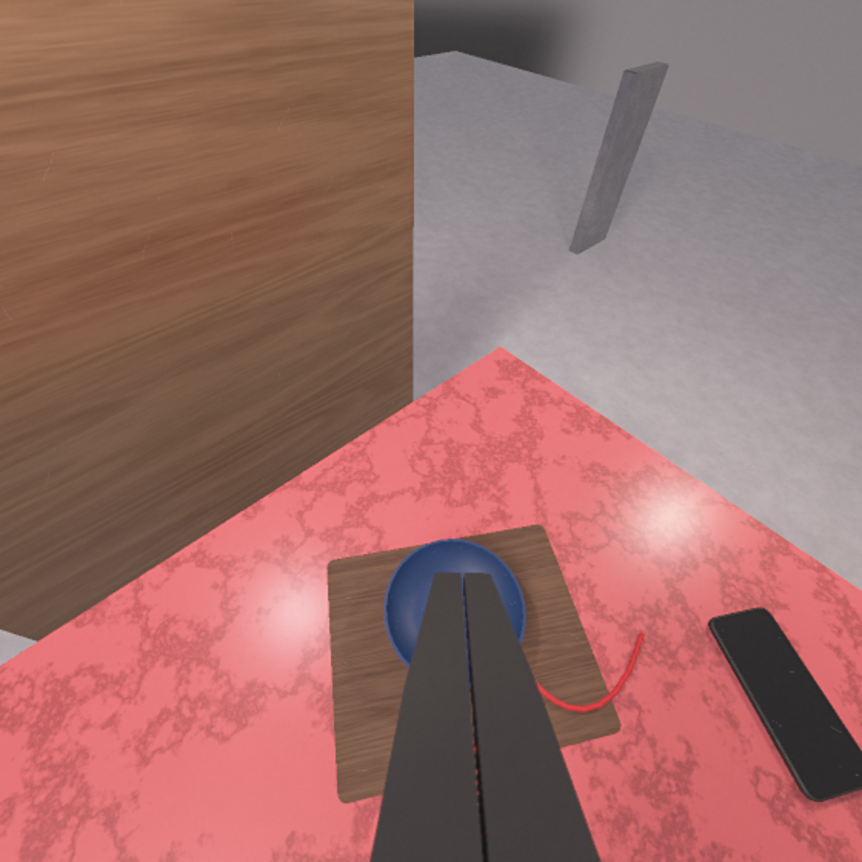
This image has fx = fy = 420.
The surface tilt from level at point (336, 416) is 90 deg.
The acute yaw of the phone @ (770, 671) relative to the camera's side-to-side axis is 79 deg.
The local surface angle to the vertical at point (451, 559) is 50 deg.
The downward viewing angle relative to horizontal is 52 deg.
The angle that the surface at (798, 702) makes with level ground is 0 deg.
